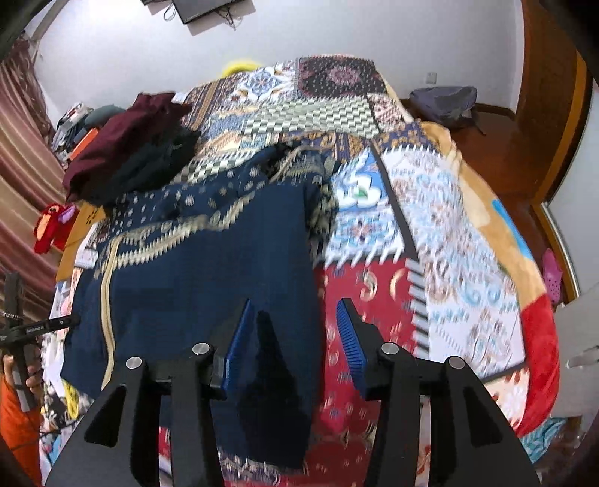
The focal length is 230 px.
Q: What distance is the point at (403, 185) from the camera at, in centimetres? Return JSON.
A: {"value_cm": 21}
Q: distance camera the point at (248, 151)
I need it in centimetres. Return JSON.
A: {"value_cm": 38}
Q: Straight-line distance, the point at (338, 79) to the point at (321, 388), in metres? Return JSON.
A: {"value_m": 0.69}
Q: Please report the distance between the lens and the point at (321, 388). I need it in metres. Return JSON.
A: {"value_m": 0.12}
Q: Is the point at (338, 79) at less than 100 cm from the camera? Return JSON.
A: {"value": true}
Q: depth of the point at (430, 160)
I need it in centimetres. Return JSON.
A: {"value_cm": 23}
